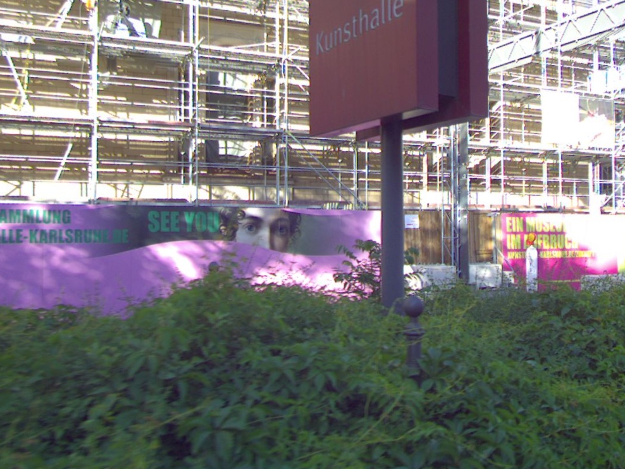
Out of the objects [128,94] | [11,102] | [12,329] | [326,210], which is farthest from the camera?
[326,210]

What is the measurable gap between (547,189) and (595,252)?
5.49 meters

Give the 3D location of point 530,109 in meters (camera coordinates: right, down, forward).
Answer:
(8.35, -4.60, 23.98)

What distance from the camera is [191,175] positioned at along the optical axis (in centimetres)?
1671

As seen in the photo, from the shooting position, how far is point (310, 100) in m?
5.24

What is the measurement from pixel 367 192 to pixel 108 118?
730 centimetres

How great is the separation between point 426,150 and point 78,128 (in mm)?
10315

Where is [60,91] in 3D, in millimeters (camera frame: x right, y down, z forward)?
(-6991, -3828, 17247)

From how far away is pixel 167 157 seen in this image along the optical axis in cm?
1844

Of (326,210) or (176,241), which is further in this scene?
(326,210)

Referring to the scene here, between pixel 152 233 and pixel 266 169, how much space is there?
29.9 ft

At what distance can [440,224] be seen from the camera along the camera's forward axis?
14.7 meters

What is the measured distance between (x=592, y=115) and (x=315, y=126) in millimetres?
19430

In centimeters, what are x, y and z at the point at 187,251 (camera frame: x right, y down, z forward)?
(-230, 29, 1156)

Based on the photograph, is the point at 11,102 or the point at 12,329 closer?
the point at 12,329

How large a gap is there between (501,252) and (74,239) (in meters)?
9.90

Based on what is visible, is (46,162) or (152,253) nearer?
(152,253)

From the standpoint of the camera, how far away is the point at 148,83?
18.2 meters

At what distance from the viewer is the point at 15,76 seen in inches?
661

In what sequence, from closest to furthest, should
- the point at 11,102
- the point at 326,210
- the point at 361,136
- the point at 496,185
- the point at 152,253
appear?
the point at 361,136
the point at 152,253
the point at 11,102
the point at 326,210
the point at 496,185

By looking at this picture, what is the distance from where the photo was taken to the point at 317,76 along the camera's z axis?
512 centimetres

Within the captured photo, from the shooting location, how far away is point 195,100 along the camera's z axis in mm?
18958

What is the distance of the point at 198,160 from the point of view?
1884cm
